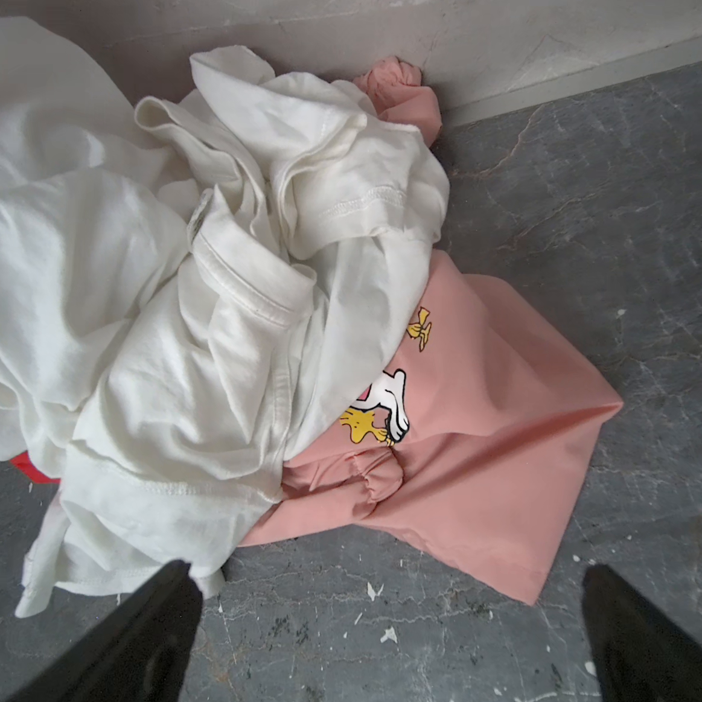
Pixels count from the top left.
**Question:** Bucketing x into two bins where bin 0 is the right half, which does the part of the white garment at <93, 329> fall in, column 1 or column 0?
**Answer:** column 1

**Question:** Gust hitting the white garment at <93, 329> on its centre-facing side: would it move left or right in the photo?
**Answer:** left

